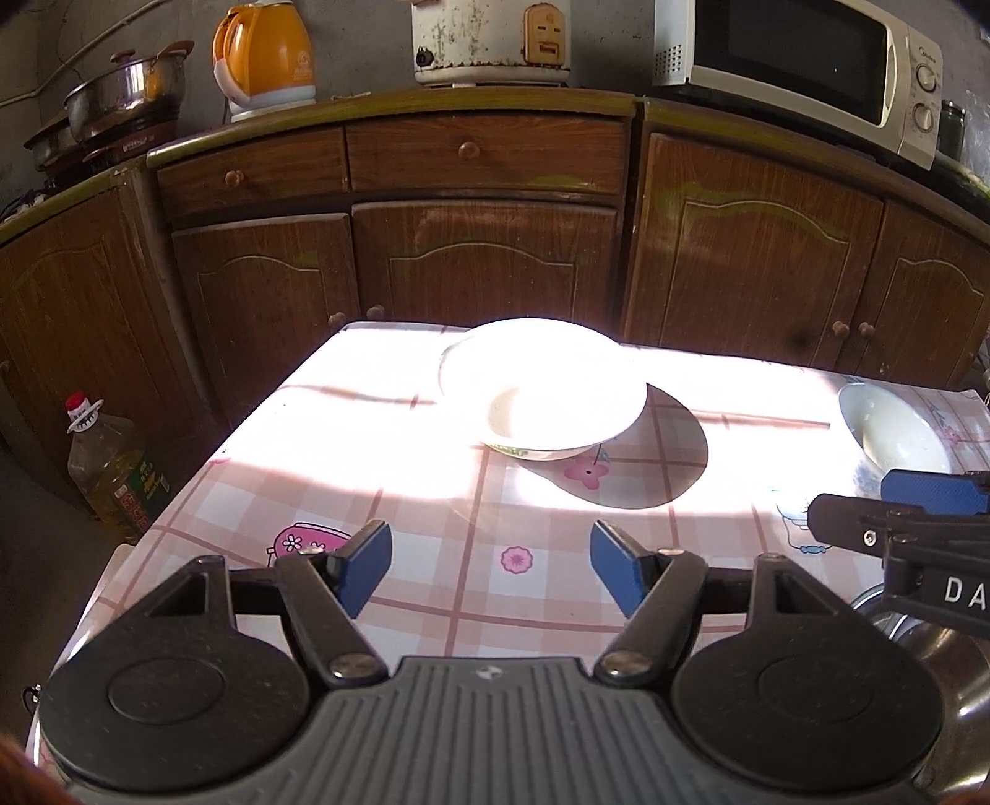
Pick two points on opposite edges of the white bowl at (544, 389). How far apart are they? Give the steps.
True size ≈ 14.6 cm
Edge pixels: (440, 389), (646, 389)
Size in pixels = 646 - 440 = 206 px
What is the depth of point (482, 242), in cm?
58.7
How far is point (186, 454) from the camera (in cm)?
82.6
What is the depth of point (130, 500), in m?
0.635
